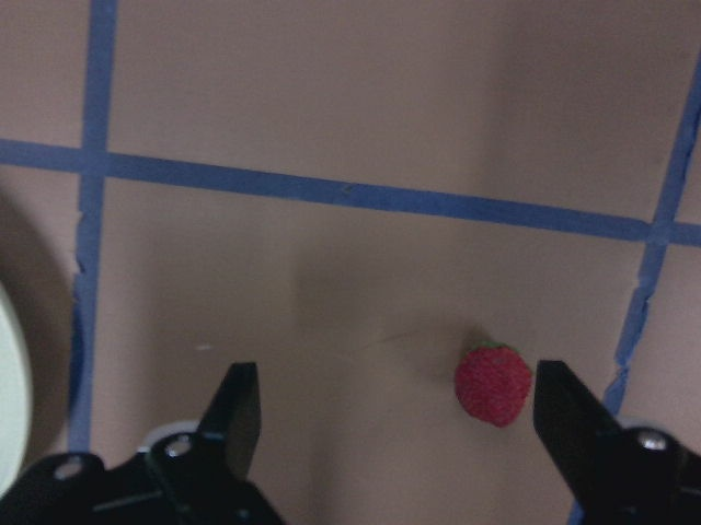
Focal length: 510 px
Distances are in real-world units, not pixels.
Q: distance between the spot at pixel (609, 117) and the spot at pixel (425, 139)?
A string stretched from the spot at pixel (609, 117) to the spot at pixel (425, 139) would measure 7.5 centimetres.
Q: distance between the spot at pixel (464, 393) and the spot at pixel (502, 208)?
A string stretched from the spot at pixel (464, 393) to the spot at pixel (502, 208) would measure 7.7 centimetres.
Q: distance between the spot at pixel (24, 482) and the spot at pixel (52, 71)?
A string stretched from the spot at pixel (24, 482) to the spot at pixel (52, 71) would measure 15.4 centimetres.
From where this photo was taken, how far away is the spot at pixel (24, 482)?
The distance between the lens and the spot at pixel (24, 482) is 9.5 centimetres.
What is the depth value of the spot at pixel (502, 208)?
The scene depth at the spot at pixel (502, 208) is 21.1 centimetres.
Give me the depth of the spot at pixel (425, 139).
From the lens, the spot at pixel (425, 139) is about 20.3 centimetres away.
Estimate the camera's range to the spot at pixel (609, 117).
In camera coordinates, the spot at pixel (609, 117) has a depth of 20.6 centimetres.
